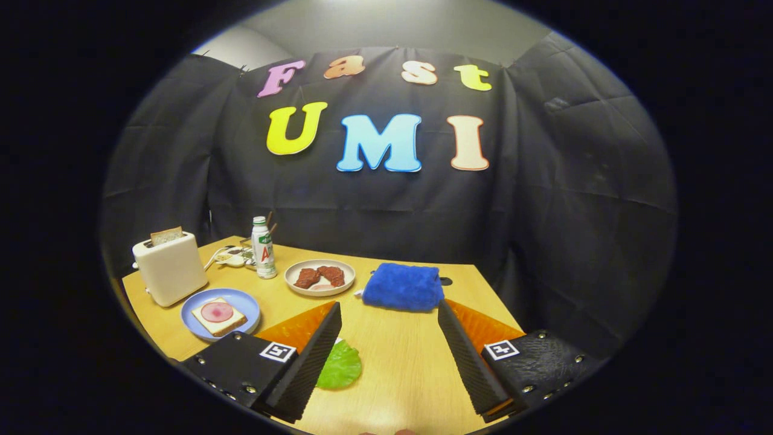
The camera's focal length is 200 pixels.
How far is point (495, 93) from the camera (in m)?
0.694
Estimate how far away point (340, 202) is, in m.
0.800
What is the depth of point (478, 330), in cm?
9.0
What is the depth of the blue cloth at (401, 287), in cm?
47.5
